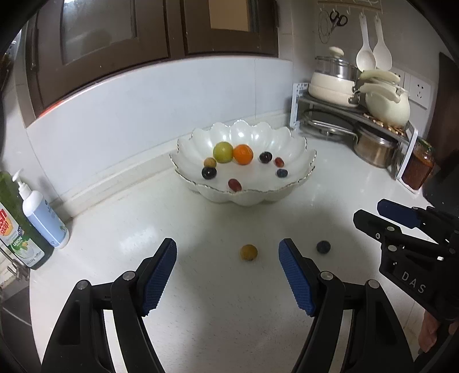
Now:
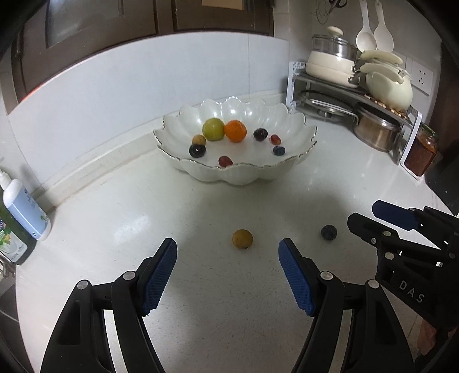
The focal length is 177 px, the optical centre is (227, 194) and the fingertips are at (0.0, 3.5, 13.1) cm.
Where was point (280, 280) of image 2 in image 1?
[282, 286]
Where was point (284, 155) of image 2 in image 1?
[287, 177]
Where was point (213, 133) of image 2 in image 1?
[222, 156]
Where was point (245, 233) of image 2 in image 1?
[251, 247]
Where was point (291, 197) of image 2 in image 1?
[292, 215]
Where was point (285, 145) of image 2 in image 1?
[288, 168]
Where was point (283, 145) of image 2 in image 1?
[286, 168]
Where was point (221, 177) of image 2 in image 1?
[230, 199]
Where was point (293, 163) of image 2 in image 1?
[293, 187]
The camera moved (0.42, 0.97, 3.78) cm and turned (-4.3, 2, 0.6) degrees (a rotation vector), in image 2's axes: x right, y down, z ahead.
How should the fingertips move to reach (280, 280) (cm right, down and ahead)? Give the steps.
In image 1: (282, 286)
Lens distortion: too large to triangulate
Depth ≈ 17.1 cm
Right of the camera ≈ 5.8 cm
Down from the camera ≈ 9.3 cm
From the fingertips = (right, down, depth) - fingertips = (5.8, 9.3, 17.1) - (0.0, 3.5, 13.1) = (5.8, 5.8, 4.0) cm
Between the fingers? no
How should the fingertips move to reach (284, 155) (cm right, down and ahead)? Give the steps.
In image 1: (287, 177)
Lens distortion: small
Corrected for the turn = (287, 177) rotated by (4.3, -2, -0.6) degrees = (281, 163)
Disparity in y = 163 - 155 = 8 px, too small to triangulate
Depth ≈ 30.5 cm
Right of the camera ≈ 10.4 cm
Down from the camera ≈ -7.2 cm
From the fingertips = (right, down, depth) - fingertips = (10.4, -7.2, 30.5) - (0.0, 3.5, 13.1) = (10.4, -10.7, 17.4) cm
Between the fingers? no
